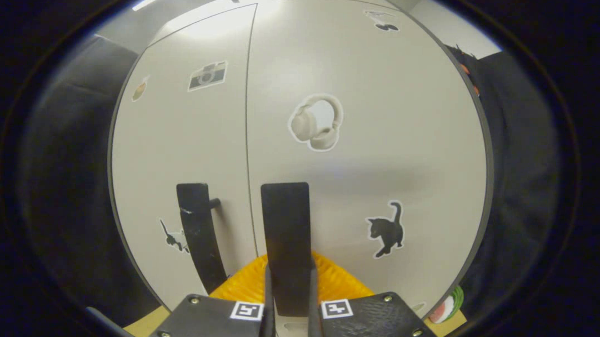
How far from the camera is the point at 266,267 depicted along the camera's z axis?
0.340 ft

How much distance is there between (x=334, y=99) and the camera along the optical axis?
14.7cm

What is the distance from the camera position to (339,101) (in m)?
0.15

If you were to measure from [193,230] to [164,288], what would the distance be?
0.776ft

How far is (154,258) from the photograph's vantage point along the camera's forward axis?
16.5 cm

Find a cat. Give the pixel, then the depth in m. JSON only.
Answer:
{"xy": [387, 234], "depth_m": 0.140}

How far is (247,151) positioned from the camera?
152 mm

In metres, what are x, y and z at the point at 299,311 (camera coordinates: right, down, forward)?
(0.002, 0.136, 0.104)

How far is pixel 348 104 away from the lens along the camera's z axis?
147 millimetres

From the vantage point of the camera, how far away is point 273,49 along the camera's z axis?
15.4 cm

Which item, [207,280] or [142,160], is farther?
[142,160]

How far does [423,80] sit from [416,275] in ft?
0.81

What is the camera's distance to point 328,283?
0.08 meters

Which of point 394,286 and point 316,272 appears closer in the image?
point 316,272

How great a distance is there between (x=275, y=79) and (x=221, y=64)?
74 mm

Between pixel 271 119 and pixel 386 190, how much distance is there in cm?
12.4

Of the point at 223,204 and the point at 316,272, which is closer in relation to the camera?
the point at 316,272

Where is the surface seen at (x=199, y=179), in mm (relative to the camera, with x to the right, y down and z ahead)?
(-98, 10, 155)
